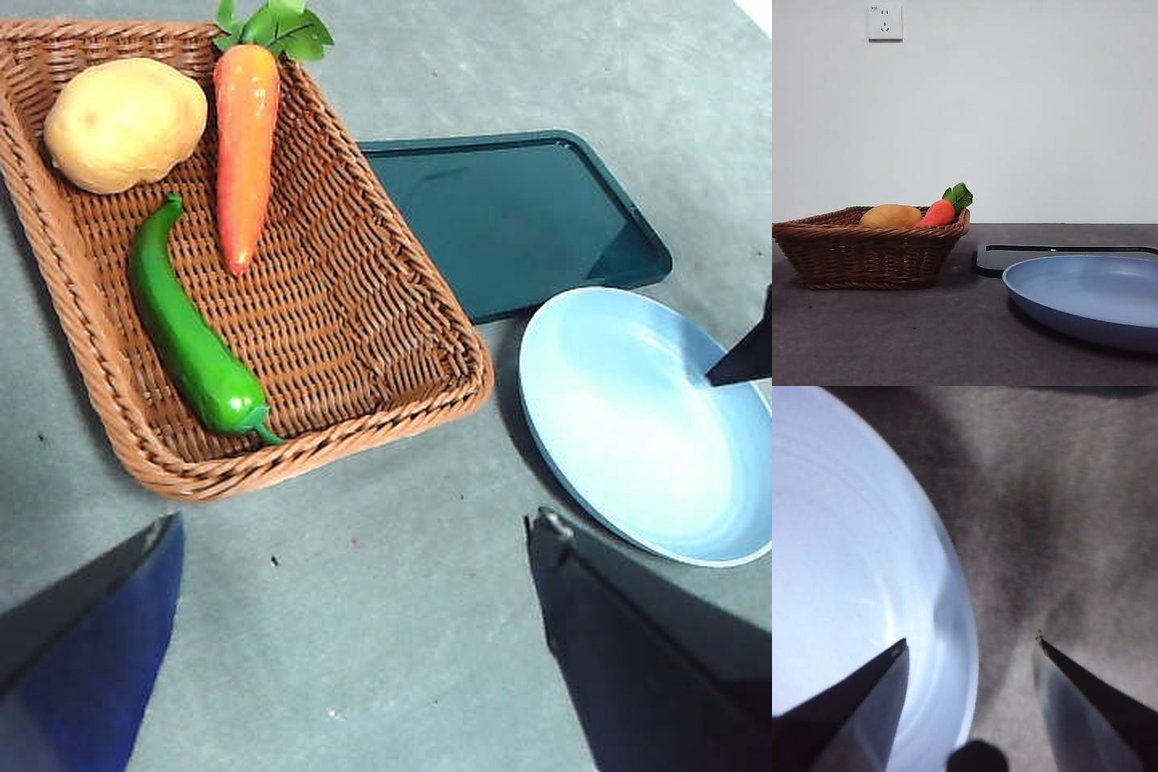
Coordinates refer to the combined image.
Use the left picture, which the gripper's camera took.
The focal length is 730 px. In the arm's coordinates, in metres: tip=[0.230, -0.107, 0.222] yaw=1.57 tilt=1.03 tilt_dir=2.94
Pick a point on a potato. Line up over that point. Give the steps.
Potato: pixel (125, 125)
Going straight down, the gripper lands at: (196, 757)
Offset right in the picture ≈ -0.082 m
Offset up in the picture ≈ 0.287 m
Picture right, in the arm's axes = (cos(yaw), sin(yaw)) = (cos(1.57), sin(1.57)) = (0.001, 1.000)
Picture up, in the arm's axes = (-sin(yaw), cos(yaw)) = (-1.000, 0.001)
Move = offset right · picture right + offset up · picture up = -0.082 · (0.001, 1.000) + 0.287 · (-1.000, 0.001) = (-0.287, -0.082) m
Target = tip + move = (0.230, -0.107) + (-0.287, -0.082) = (-0.057, -0.189) m
Distance to move = √((-0.287)² + (-0.082)²) = 0.298 m
Lined up to begin with (within 0.02 m)? 0.298 ≥ 0.02, so no
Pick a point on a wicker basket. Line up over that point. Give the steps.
Wicker basket: pixel (452, 346)
Going straight down, the gripper lands at: (196, 757)
Offset right in the picture ≈ 0.103 m
Offset up in the picture ≈ 0.191 m
Picture right, in the arm's axes = (cos(yaw), sin(yaw)) = (cos(1.57), sin(1.57)) = (0.001, 1.000)
Picture up, in the arm's axes = (-sin(yaw), cos(yaw)) = (-1.000, 0.001)
Move = offset right · picture right + offset up · picture up = 0.103 · (0.001, 1.000) + 0.191 · (-1.000, 0.001) = (-0.191, 0.103) m
Target = tip + move = (0.230, -0.107) + (-0.191, 0.103) = (0.039, -0.004) m
Distance to move = √((-0.191)² + 0.103²) = 0.217 m
Lined up to begin with (within 0.02 m)? 0.217 ≥ 0.02, so no
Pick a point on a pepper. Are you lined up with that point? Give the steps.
Pepper: pixel (190, 325)
Going straight down, the gripper lands at: (196, 757)
Offset right in the picture ≈ -0.032 m
Offset up in the picture ≈ 0.181 m
Picture right, in the arm's axes = (cos(yaw), sin(yaw)) = (cos(1.57), sin(1.57)) = (0.001, 1.000)
Picture up, in the arm's axes = (-sin(yaw), cos(yaw)) = (-1.000, 0.001)
Move = offset right · picture right + offset up · picture up = -0.032 · (0.001, 1.000) + 0.181 · (-1.000, 0.001) = (-0.181, -0.032) m
Target = tip + move = (0.230, -0.107) + (-0.181, -0.032) = (0.049, -0.139) m
Distance to move = √((-0.181)² + (-0.032)²) = 0.184 m
Lined up (within 0.02 m)? 0.184 ≥ 0.02, so no
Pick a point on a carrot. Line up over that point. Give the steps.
Carrot: pixel (247, 137)
Going straight down, the gripper lands at: (196, 757)
Offset right in the picture ≈ -0.019 m (as if seen from straight overhead; perspective puts the point's pixel right of the landing spot)
Offset up in the picture ≈ 0.310 m
Picture right, in the arm's axes = (cos(yaw), sin(yaw)) = (cos(1.57), sin(1.57)) = (0.001, 1.000)
Picture up, in the arm's axes = (-sin(yaw), cos(yaw)) = (-1.000, 0.001)
Move = offset right · picture right + offset up · picture up = -0.019 · (0.001, 1.000) + 0.310 · (-1.000, 0.001) = (-0.310, -0.019) m
Target = tip + move = (0.230, -0.107) + (-0.310, -0.019) = (-0.080, -0.126) m
Distance to move = √((-0.310)² + (-0.019)²) = 0.311 m
Lined up to begin with (within 0.02 m)? 0.311 ≥ 0.02, so no
